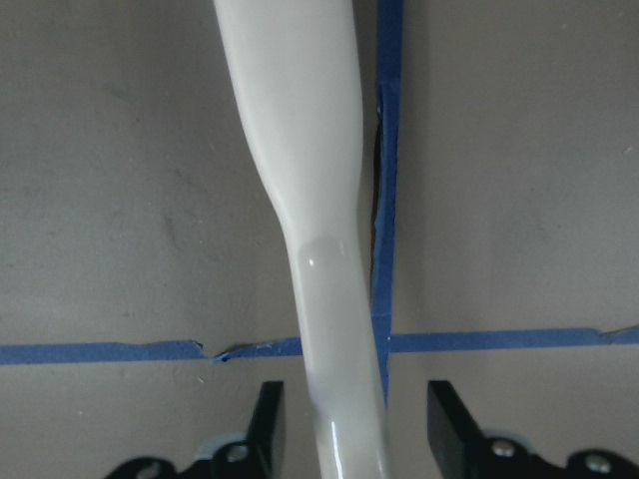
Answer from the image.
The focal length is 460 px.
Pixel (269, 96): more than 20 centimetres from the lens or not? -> no
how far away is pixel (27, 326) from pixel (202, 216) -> approx. 9.8 centimetres
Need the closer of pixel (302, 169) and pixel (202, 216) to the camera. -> pixel (302, 169)
